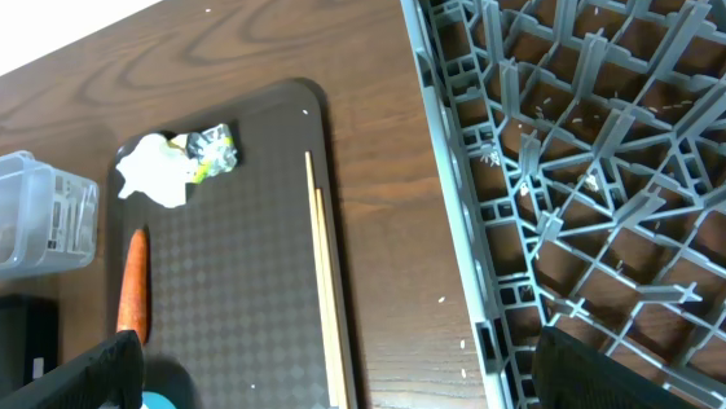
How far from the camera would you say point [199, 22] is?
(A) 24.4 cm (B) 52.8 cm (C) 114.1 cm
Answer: B
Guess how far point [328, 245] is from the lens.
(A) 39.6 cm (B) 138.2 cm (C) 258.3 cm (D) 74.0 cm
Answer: A
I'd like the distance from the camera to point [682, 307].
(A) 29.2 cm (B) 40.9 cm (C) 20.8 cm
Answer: A
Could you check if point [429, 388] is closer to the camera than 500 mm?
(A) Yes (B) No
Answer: A
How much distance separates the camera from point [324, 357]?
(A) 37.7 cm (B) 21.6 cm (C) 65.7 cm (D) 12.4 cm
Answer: A
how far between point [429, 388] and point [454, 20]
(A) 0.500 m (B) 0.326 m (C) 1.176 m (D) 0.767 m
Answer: B
